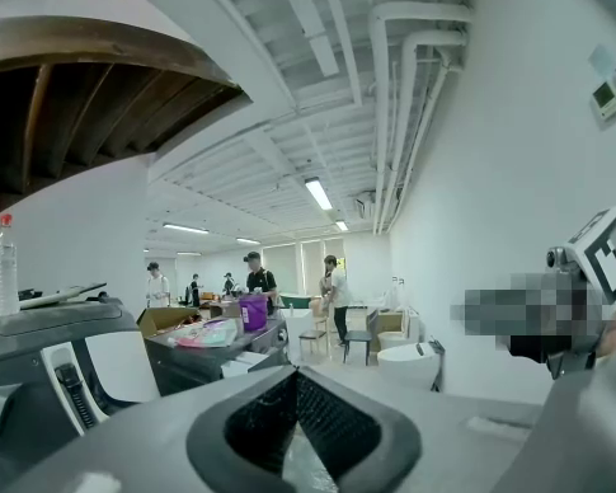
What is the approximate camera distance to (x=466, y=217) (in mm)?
1175

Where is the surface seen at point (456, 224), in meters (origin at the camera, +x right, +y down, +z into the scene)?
(1.189, -0.205, 1.356)

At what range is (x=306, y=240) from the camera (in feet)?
17.425

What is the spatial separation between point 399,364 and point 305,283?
3705mm

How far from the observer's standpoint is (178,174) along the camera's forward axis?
228.2cm

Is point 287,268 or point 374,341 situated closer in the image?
point 374,341

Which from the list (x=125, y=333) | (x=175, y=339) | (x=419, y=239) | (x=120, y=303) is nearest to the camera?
(x=125, y=333)

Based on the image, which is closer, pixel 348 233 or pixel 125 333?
pixel 125 333

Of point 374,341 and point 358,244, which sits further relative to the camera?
point 358,244

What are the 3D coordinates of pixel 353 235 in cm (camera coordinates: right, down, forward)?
(123.8, -30.3, 517.8)

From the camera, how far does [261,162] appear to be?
7.886 feet

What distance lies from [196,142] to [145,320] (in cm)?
155.5

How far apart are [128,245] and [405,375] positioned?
292.1 centimetres

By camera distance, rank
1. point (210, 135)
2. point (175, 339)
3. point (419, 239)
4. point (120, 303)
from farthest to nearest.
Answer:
1. point (419, 239)
2. point (210, 135)
3. point (175, 339)
4. point (120, 303)

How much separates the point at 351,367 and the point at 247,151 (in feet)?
10.178

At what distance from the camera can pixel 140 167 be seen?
4.860 feet

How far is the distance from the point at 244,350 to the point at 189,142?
179.0cm

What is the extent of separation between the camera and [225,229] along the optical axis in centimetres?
473.2

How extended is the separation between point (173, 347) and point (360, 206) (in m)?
3.629

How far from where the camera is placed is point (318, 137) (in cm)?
203.3

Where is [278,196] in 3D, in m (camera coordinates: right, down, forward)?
(-0.544, -0.959, 3.589)

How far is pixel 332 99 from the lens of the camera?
4.851 feet

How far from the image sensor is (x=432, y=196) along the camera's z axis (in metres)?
1.870
